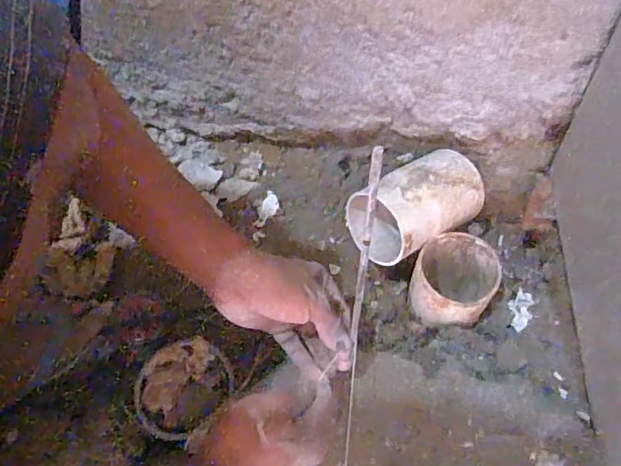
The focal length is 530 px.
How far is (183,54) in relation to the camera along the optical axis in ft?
1.883

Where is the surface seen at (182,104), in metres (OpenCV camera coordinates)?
(-0.155, -0.156, 0.638)

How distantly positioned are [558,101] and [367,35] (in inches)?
8.44

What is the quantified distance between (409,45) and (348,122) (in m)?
0.126

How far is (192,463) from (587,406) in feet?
1.230

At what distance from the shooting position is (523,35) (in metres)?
0.503

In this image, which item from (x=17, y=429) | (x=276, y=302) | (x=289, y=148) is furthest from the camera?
(x=289, y=148)

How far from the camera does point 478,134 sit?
24.28 inches

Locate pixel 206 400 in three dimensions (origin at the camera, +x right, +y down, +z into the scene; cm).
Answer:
(-10.3, 16.5, 51.9)

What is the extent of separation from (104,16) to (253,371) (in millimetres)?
396

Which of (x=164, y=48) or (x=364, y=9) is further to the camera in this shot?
(x=164, y=48)

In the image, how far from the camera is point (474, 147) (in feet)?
2.133

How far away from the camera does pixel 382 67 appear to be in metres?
0.554

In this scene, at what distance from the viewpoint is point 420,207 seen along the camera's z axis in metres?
0.560

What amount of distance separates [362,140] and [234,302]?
1.028ft

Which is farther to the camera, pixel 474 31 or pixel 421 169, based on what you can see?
pixel 421 169

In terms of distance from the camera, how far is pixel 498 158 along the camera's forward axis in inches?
25.57

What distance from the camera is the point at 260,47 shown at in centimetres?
55.3

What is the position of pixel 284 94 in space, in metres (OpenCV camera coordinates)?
(-0.029, -0.158, 0.601)

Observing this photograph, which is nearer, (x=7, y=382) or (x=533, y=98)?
(x=7, y=382)

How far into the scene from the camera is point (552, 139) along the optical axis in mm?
618

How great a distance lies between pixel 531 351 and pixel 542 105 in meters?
0.263

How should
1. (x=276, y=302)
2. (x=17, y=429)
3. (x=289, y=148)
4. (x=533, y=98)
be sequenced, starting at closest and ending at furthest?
(x=276, y=302), (x=17, y=429), (x=533, y=98), (x=289, y=148)
